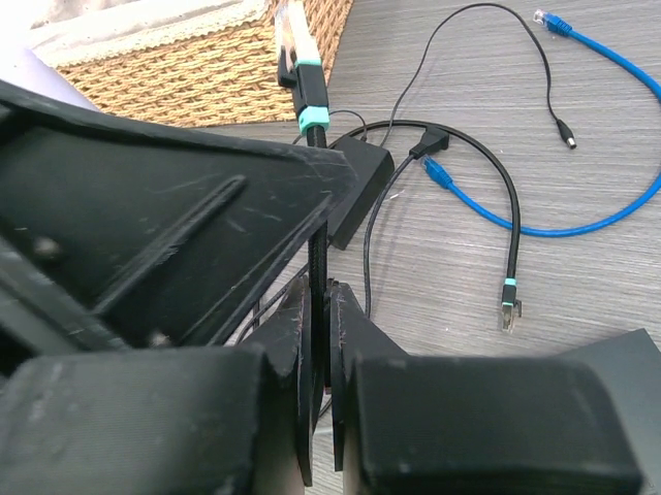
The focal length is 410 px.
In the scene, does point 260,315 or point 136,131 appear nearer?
point 136,131

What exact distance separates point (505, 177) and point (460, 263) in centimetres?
8.8

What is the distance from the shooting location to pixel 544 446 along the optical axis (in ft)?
0.097

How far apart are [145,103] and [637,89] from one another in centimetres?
57.5

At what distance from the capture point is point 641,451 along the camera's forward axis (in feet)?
0.096

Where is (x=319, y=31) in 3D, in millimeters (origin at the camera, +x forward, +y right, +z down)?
(484, -15, -260)

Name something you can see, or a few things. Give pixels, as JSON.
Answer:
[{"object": "thin black cable", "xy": [320, 242]}]

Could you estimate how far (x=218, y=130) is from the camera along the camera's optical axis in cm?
55.8

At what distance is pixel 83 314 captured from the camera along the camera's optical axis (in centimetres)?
7.5

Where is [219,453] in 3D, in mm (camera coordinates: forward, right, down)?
(37, -10, 19)

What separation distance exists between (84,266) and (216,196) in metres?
0.033

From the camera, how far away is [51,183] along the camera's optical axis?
8.1 centimetres

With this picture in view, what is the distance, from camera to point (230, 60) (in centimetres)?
44.8

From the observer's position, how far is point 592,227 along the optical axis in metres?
0.325

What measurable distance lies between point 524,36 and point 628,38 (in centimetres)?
9.6

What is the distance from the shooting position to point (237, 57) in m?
0.441

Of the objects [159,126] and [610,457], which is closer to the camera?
[610,457]

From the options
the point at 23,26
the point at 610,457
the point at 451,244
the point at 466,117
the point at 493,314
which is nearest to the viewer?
the point at 610,457
